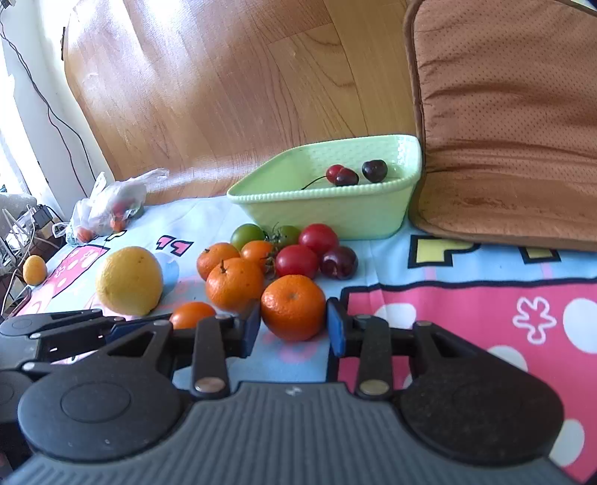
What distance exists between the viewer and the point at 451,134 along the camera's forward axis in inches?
10.10

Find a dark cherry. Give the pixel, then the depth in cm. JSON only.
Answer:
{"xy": [338, 262], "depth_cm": 18.2}

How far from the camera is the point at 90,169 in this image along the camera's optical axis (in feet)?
2.21

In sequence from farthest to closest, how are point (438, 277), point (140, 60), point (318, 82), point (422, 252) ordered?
point (140, 60), point (318, 82), point (422, 252), point (438, 277)

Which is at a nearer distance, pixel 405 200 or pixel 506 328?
pixel 506 328

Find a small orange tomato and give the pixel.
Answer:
(192,314)

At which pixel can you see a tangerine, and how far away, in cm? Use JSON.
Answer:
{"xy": [294, 307], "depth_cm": 12.9}

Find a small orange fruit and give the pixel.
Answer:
[34, 269]

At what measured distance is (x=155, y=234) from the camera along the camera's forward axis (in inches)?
14.70

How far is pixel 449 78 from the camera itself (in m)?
0.22

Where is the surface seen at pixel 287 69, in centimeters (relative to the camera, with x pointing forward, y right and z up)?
(30.6, -0.5, 21.5)

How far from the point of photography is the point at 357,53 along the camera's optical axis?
0.26 metres

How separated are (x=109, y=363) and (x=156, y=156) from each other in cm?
56.1

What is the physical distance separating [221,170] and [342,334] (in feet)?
1.36

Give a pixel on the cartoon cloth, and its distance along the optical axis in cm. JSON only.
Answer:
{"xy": [466, 306], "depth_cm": 13.3}

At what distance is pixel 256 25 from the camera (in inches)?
10.53

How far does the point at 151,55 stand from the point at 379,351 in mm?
516

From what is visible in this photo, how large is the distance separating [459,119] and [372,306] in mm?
234

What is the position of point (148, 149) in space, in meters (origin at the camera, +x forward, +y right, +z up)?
(0.517, -0.304, 0.190)

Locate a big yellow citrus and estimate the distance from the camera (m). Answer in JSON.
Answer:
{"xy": [129, 281], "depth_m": 0.194}

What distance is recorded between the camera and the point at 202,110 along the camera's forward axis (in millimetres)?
395

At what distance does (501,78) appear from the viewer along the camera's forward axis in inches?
7.41

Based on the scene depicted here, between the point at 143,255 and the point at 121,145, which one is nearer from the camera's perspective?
the point at 143,255
